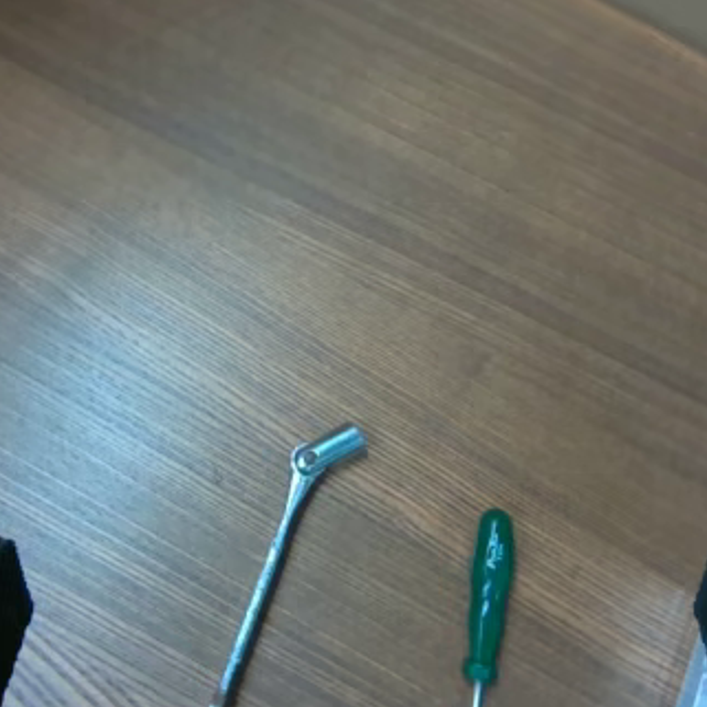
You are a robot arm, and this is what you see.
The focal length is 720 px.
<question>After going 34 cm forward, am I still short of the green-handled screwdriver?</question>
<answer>Nope.</answer>
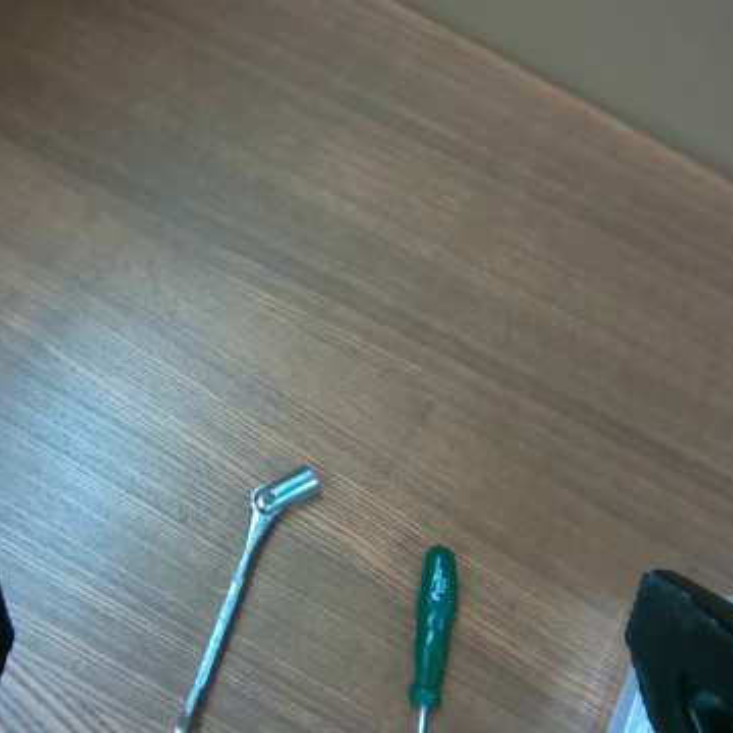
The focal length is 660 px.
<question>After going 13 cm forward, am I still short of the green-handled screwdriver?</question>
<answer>Yep.</answer>
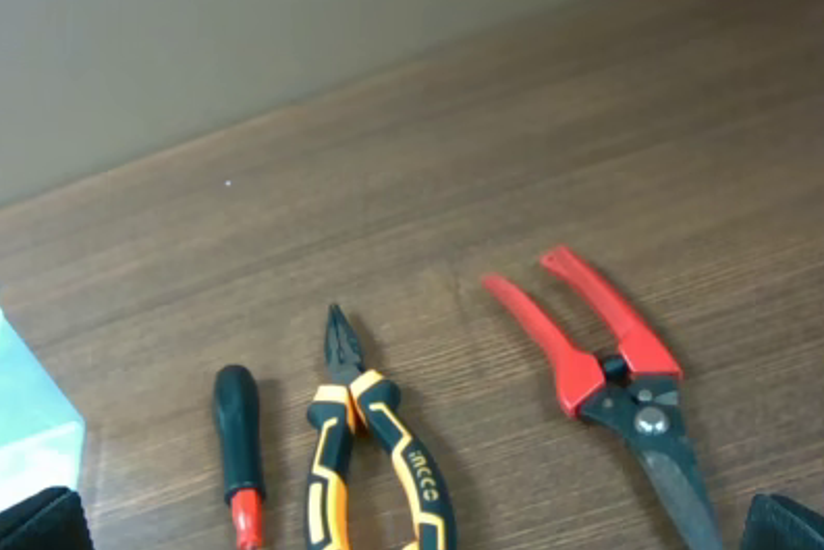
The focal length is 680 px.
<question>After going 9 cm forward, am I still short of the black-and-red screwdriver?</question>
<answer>Yep.</answer>
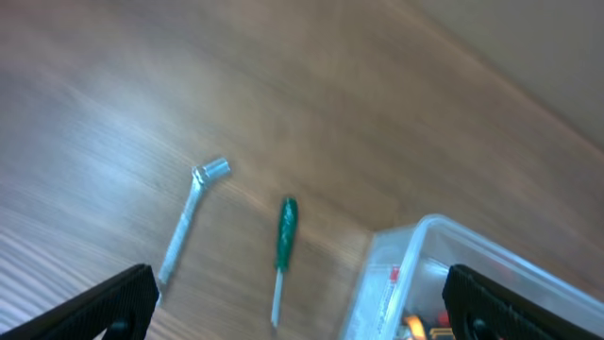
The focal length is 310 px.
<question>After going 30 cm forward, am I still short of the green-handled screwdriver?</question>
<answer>Nope.</answer>
